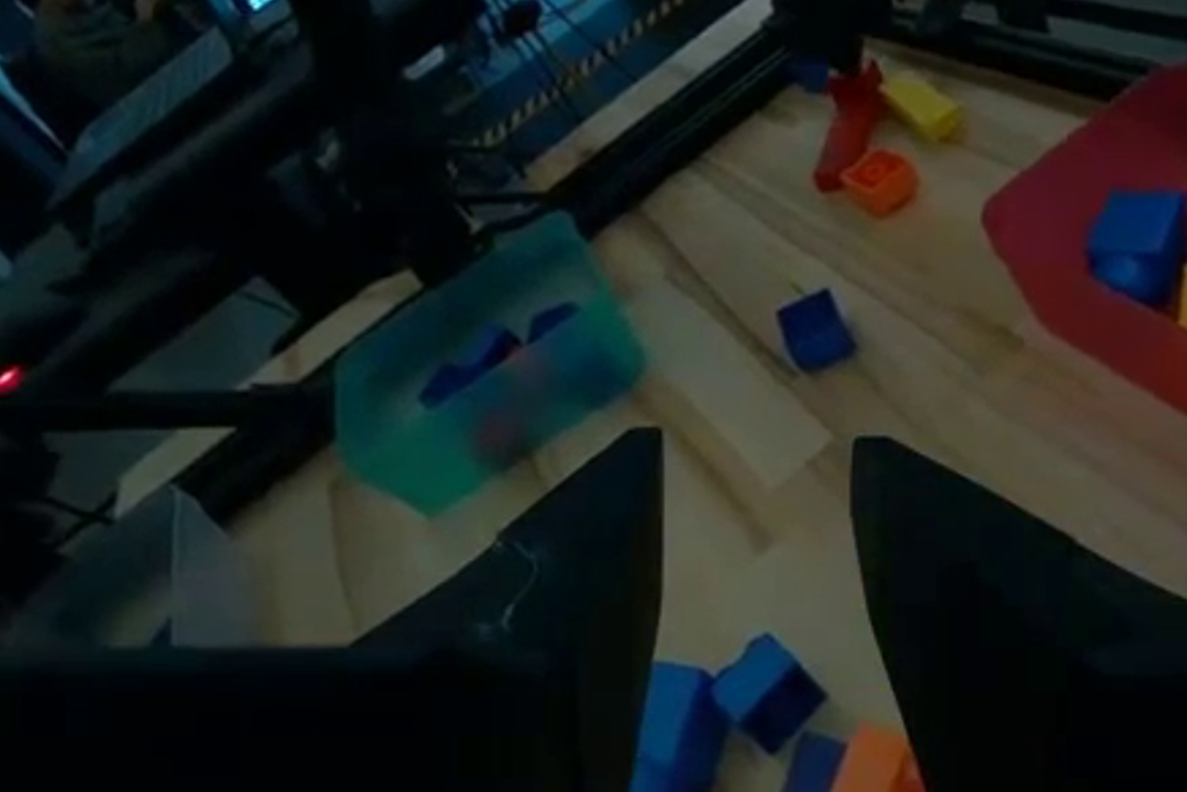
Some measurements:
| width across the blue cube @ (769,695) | 3 centimetres |
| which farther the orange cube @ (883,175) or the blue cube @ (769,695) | the orange cube |
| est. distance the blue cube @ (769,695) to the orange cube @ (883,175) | 31 centimetres |
